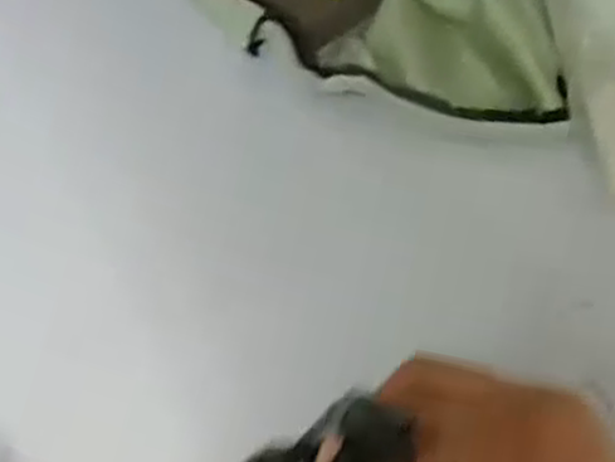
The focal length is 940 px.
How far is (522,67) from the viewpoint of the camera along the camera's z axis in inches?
27.01

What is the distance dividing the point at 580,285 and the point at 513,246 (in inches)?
1.92

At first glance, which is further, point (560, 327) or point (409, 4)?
point (409, 4)

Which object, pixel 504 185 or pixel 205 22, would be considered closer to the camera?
pixel 504 185

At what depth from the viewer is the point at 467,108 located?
68.4 cm

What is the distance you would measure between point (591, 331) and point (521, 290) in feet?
0.165

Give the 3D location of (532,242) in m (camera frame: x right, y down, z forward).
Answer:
(0.146, 0.008, 0.624)

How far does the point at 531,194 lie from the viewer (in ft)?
2.096

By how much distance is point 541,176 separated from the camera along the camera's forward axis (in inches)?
25.41

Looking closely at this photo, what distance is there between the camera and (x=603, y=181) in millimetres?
641

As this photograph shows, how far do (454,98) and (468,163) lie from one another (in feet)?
0.231

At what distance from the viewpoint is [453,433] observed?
28.6cm

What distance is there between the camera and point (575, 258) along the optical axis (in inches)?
24.30

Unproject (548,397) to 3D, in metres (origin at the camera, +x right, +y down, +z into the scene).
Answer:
(0.073, 0.050, 0.285)

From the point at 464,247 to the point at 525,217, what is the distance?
0.044 meters

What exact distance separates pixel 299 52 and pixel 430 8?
0.340ft

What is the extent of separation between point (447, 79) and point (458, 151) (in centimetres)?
8.0

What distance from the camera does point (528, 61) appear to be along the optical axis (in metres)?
0.692

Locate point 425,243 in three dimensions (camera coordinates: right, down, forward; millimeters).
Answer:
(78, 9, 631)

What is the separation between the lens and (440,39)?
2.394 feet
